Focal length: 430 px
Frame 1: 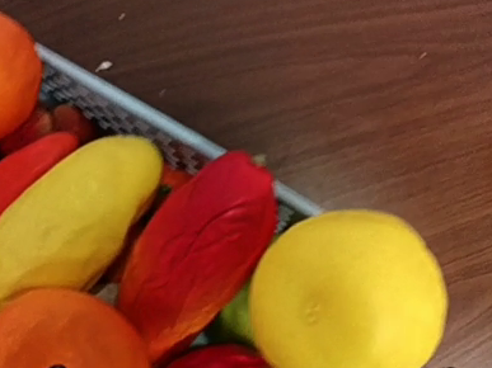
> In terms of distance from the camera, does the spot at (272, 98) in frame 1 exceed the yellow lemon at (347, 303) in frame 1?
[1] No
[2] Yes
2
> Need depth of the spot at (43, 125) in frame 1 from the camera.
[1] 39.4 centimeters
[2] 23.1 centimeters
2
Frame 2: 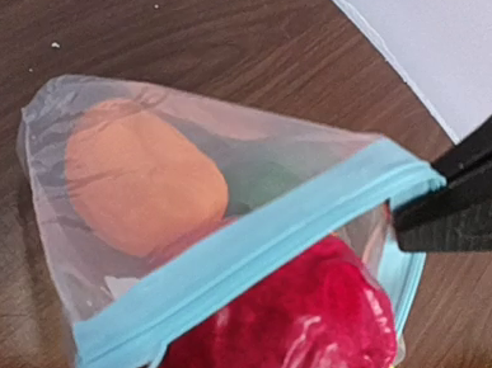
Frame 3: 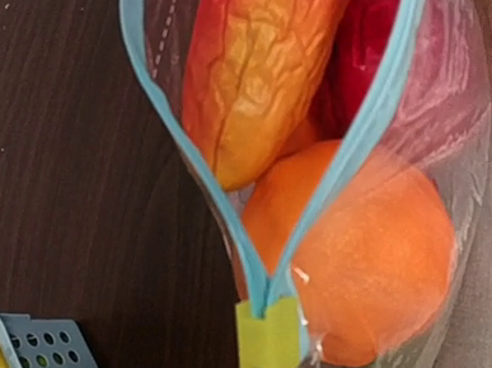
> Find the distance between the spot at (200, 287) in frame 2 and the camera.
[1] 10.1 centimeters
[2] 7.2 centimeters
2
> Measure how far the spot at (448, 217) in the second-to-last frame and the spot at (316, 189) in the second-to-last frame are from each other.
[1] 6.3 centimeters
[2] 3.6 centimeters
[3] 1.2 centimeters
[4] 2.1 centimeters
2
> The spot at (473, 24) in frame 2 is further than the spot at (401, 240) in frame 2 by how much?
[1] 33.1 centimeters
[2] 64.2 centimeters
1
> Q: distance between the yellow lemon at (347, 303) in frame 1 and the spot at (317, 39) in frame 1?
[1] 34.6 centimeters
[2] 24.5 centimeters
2
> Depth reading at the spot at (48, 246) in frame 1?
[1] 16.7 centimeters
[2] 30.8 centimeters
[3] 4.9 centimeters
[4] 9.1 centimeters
1
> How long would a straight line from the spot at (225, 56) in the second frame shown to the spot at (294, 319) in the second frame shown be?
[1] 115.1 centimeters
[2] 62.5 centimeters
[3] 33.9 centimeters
3
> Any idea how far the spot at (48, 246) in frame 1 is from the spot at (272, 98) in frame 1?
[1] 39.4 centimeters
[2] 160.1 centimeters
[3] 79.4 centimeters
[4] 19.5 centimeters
4
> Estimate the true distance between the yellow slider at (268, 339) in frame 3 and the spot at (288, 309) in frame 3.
0.6 centimeters
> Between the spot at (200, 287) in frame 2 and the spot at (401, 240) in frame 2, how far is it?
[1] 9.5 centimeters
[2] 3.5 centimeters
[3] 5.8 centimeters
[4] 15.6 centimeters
3
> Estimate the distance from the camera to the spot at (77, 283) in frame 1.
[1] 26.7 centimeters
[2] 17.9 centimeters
2
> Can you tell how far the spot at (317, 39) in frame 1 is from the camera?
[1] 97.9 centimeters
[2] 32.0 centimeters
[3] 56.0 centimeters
2
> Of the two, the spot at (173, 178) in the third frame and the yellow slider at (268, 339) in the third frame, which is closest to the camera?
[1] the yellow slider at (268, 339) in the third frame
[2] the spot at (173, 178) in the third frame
1
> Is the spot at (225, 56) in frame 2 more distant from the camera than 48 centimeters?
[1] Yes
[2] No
2
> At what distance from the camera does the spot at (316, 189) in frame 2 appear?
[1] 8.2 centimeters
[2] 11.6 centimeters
1
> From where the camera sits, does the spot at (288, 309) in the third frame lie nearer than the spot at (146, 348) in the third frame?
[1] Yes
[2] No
1
